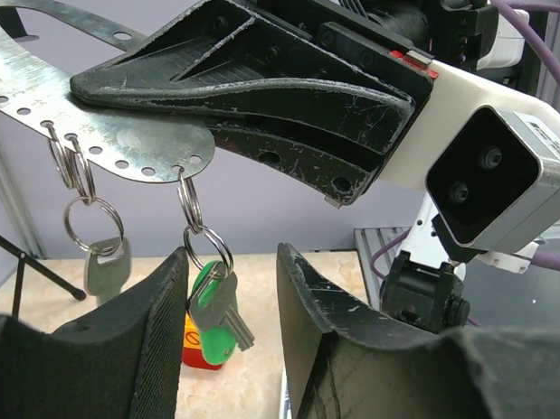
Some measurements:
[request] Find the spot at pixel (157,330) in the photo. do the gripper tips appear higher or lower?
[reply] Higher
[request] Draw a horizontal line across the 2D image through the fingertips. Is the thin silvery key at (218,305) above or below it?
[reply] Below
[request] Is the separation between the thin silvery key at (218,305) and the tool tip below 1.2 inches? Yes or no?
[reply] Yes
